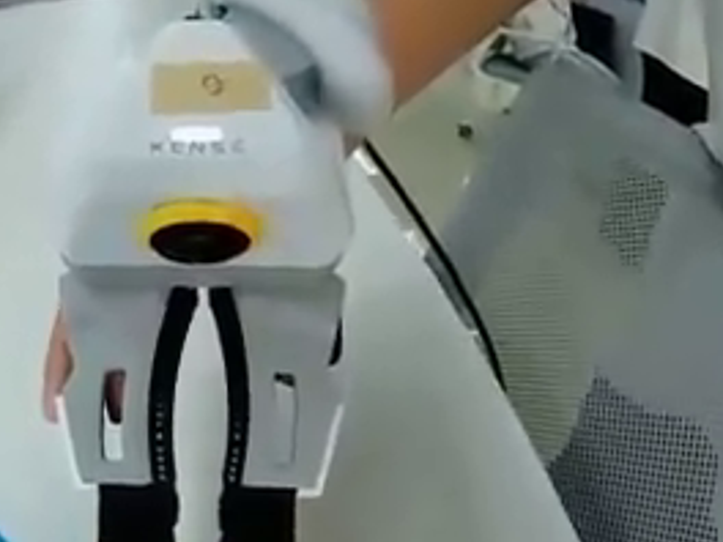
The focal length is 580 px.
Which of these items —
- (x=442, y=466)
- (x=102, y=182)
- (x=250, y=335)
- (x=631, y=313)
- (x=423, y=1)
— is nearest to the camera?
(x=102, y=182)

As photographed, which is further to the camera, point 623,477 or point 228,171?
point 623,477

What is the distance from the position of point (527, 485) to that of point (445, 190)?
2.037 metres

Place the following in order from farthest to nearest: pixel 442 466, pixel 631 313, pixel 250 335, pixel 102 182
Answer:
pixel 631 313
pixel 442 466
pixel 250 335
pixel 102 182

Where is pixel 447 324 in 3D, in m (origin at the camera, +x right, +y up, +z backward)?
(0.055, -0.032, -0.359)

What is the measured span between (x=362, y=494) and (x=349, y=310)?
132mm

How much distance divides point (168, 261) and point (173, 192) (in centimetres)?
2.5

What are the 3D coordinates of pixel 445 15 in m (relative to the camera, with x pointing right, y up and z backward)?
(0.043, 0.114, -0.244)

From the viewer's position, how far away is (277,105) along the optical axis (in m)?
0.119

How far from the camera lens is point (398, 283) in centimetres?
38.7

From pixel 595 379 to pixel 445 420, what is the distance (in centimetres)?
9.7

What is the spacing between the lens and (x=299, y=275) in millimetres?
167

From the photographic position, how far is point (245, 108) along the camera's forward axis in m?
0.115

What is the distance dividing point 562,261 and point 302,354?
0.230 m

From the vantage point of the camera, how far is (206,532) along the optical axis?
0.734 feet

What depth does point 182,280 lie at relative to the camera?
156 millimetres

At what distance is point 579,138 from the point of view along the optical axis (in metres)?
0.341

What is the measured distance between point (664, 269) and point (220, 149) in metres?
0.274

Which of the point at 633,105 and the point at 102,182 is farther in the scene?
the point at 633,105

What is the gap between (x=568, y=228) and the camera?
0.344 meters

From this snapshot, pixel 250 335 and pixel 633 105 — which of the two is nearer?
pixel 250 335

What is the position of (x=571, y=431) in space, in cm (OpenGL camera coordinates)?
(12.5, -8.8, -31.2)

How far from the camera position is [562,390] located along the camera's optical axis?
32.5cm
